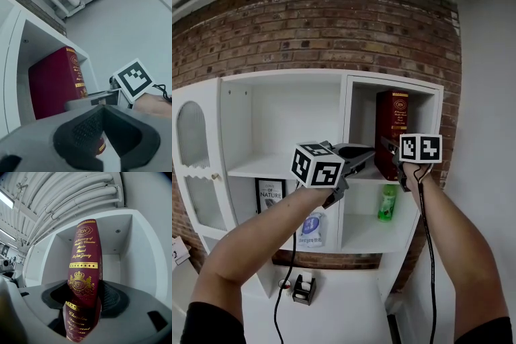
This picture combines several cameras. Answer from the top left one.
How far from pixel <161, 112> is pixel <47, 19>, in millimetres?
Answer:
~982 millimetres
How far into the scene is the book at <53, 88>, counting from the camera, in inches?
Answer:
~9 inches
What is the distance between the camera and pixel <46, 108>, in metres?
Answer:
~0.24 metres
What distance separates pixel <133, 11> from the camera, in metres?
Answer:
~0.52 metres
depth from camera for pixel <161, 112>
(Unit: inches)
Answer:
~6 inches
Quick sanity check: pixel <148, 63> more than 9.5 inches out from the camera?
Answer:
yes
